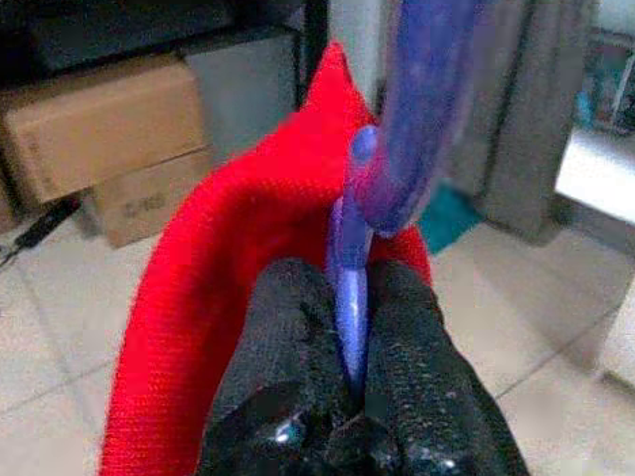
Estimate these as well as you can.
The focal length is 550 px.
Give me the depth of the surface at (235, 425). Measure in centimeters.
The distance from the camera to the surface at (235, 425) is 6.1 centimeters.
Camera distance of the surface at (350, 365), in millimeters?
From the viewpoint of this photo, the surface at (350, 365) is 70 millimeters away.
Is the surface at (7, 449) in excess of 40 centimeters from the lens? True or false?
True.
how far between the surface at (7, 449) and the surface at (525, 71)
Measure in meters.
As the crow flies, the surface at (7, 449) to the surface at (525, 71) is 1.182 meters.
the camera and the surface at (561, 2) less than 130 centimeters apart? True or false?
True.
